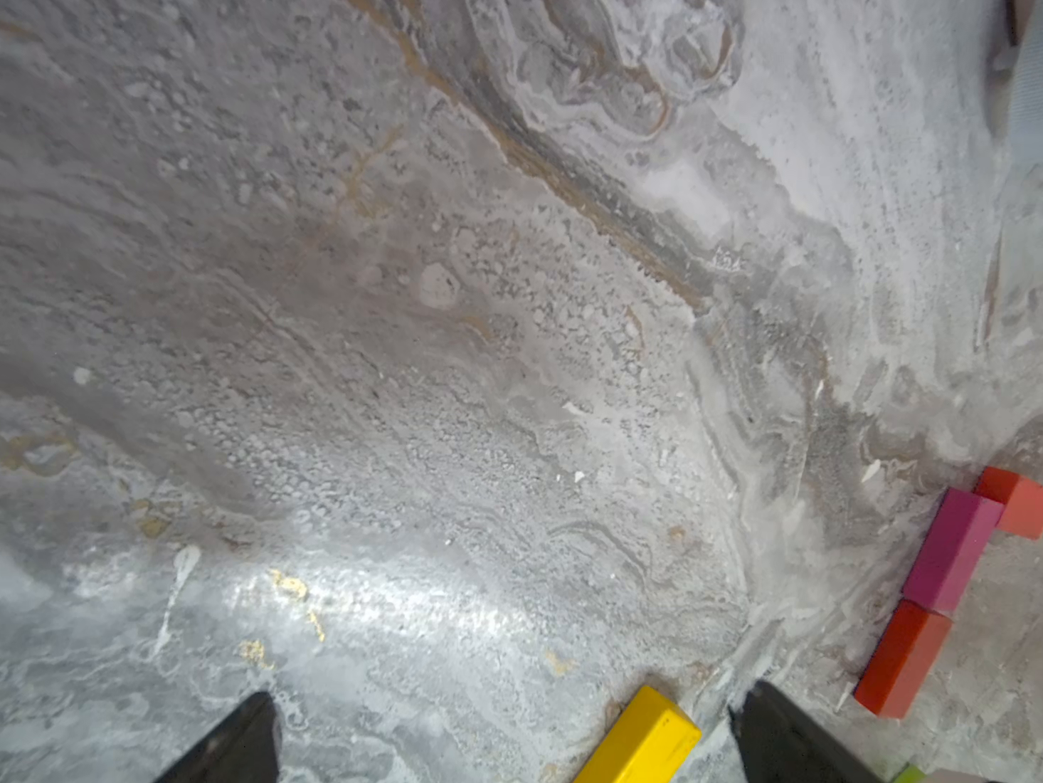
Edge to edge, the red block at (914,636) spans 0.032 metres.
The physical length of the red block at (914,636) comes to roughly 0.059 metres.
